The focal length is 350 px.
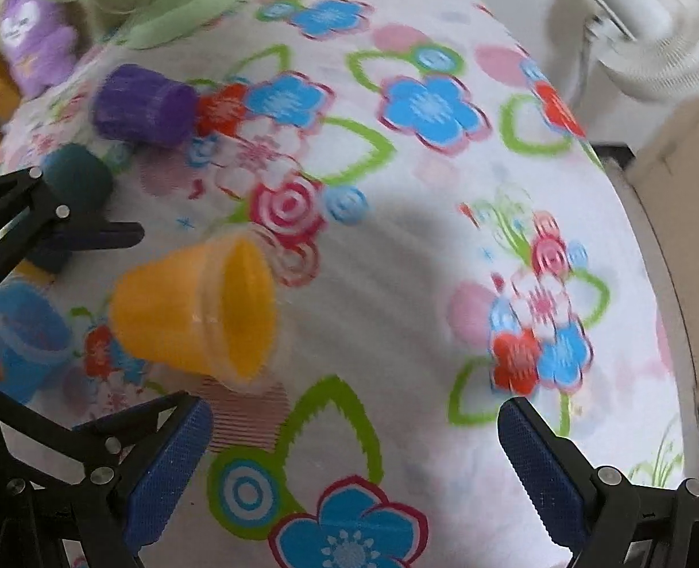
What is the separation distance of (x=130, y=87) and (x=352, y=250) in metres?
0.21

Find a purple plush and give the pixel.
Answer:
(33, 37)

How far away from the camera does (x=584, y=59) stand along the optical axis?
42.8cm

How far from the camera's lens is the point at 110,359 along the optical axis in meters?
0.20

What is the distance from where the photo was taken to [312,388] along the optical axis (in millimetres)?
183

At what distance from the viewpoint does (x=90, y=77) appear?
31.9cm

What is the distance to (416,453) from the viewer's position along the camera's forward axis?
0.551 feet

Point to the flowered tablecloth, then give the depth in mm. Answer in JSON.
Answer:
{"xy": [415, 230], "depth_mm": 205}

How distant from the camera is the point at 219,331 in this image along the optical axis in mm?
133

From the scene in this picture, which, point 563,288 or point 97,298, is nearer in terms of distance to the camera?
point 563,288

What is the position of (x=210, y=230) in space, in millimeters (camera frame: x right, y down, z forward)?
(-91, -36, 218)

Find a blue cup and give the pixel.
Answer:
(27, 336)

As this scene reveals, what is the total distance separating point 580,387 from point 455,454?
0.09m

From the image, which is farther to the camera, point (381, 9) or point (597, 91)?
point (597, 91)

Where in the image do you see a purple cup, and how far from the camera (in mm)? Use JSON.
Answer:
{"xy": [142, 106], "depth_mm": 202}

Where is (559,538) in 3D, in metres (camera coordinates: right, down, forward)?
(0.052, 0.062, 0.058)

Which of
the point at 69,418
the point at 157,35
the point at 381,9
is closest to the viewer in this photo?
the point at 69,418

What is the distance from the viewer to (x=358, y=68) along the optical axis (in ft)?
0.84

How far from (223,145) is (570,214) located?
0.826 ft

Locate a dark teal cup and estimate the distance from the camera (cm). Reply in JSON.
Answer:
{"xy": [79, 181], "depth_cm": 20.4}

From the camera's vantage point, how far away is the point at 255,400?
18.4cm

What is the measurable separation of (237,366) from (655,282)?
4.382ft

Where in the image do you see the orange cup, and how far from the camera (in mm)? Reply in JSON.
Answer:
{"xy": [197, 316], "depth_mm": 126}
